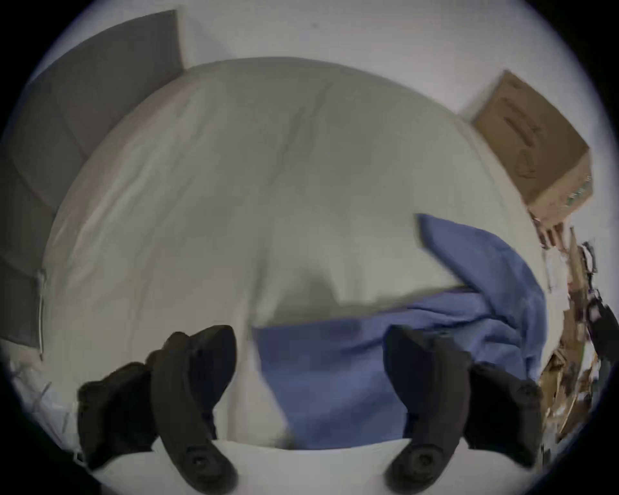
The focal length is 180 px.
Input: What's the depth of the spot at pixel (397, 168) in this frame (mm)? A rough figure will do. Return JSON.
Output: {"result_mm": 226}
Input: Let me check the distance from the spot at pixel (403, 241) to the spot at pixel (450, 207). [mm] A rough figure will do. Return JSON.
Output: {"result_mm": 128}
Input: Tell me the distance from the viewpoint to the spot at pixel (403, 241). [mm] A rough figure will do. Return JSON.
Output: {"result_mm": 178}
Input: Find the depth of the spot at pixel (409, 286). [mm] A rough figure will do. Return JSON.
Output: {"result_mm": 160}
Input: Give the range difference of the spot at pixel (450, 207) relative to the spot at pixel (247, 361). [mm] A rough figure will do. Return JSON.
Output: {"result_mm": 98}
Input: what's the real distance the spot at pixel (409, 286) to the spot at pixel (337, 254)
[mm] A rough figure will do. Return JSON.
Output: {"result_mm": 80}
